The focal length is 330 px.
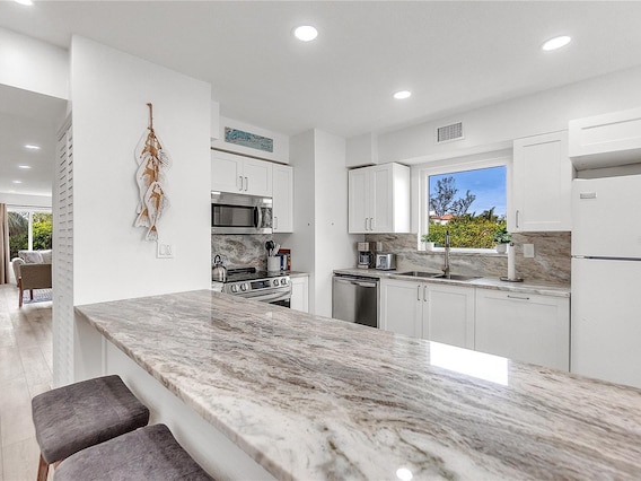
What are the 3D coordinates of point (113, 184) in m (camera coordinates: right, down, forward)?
(-1.32, -0.36, 2.11)

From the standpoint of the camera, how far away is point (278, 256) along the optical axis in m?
3.94

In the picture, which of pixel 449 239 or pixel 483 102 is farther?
pixel 449 239

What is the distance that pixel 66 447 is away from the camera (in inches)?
45.3

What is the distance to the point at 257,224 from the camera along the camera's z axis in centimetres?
361

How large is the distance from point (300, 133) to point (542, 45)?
8.07ft

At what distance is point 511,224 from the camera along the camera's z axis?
3.13 metres

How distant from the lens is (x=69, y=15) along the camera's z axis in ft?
5.88

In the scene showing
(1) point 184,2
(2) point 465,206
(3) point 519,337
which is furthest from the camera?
(2) point 465,206

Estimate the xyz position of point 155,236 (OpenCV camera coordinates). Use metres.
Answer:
(-1.13, -0.03, 2.27)

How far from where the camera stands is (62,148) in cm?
235

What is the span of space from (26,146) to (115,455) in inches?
193

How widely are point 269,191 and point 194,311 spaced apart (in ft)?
7.27

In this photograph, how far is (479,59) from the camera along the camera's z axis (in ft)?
7.54

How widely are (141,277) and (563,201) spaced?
10.6ft

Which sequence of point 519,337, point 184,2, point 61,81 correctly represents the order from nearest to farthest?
point 184,2 → point 61,81 → point 519,337

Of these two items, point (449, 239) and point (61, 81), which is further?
point (449, 239)

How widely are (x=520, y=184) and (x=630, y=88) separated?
3.06ft

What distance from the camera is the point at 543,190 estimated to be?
2.80m

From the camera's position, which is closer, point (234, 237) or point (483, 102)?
point (483, 102)

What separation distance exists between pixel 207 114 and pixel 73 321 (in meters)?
1.70

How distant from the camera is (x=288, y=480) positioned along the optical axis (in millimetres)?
560

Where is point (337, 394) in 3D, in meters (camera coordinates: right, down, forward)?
(0.04, 0.39, 0.85)
